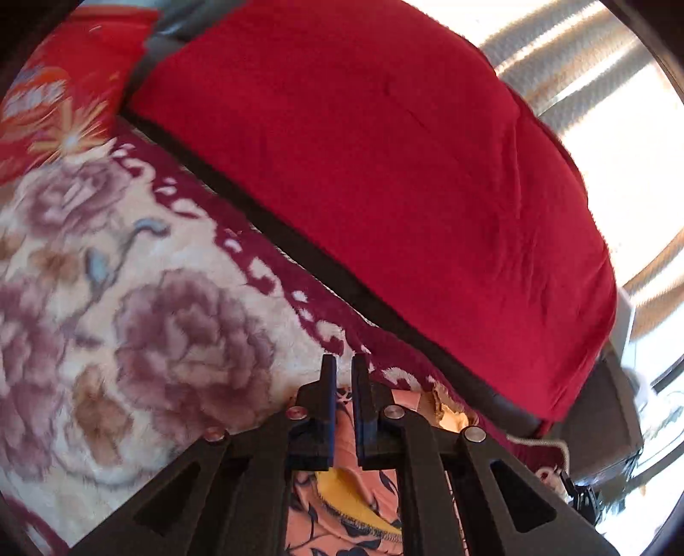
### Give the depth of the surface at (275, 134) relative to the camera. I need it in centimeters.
28.0 cm

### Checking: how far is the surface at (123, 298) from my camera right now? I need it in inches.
5.0 in

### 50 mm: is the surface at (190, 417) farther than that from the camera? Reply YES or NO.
YES

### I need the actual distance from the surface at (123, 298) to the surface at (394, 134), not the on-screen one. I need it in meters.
0.356 m

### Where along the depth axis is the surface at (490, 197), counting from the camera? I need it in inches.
13.5 in

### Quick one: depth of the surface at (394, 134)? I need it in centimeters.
30.5 cm

